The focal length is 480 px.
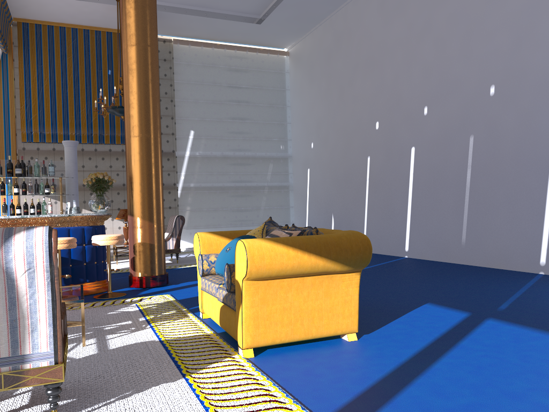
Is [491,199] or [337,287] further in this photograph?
[491,199]

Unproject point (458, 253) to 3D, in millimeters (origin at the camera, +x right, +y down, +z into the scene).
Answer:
(2971, 726, 8148)

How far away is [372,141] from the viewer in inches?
409

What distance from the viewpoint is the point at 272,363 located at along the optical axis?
3.18 meters

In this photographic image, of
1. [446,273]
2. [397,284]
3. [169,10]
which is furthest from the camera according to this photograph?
[169,10]

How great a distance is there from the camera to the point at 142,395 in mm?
2673

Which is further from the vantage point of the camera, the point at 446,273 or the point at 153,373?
the point at 446,273

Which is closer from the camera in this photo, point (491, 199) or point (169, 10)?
point (491, 199)

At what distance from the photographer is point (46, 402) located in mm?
2630

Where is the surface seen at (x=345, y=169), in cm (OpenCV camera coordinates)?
(146, -100, 1150)

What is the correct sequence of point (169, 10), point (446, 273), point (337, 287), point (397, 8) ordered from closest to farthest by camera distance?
point (337, 287), point (446, 273), point (397, 8), point (169, 10)

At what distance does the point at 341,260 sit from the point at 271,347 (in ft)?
2.79

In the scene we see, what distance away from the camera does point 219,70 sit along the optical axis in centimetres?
1340

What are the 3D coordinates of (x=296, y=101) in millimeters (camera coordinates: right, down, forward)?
(334, -3211, 13896)

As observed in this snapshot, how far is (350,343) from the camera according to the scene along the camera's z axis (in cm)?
361

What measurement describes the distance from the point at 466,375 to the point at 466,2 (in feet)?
22.6

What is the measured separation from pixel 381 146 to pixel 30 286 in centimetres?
869

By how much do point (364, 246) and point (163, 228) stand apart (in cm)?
404

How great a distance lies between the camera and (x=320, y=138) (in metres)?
12.6

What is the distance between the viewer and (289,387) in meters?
2.75

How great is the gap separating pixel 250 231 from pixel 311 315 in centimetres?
118

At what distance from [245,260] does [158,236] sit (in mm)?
3824

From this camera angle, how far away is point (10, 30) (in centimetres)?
1148
